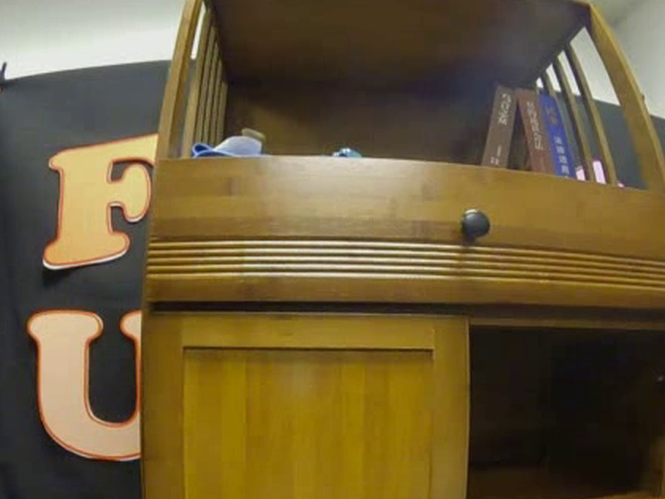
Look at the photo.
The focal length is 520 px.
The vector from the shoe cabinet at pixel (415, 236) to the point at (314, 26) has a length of five hundred fifty-five millimetres.
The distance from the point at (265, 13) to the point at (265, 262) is five hundred seventy millimetres.
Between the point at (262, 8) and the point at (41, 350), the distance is seven hundred ninety-nine millimetres.
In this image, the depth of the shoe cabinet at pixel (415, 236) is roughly four hundred forty-three millimetres.
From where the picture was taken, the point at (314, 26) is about seven hundred eighty-nine millimetres away.
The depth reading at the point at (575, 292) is four hundred thirty-six millimetres.
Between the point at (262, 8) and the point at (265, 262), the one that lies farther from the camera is the point at (262, 8).
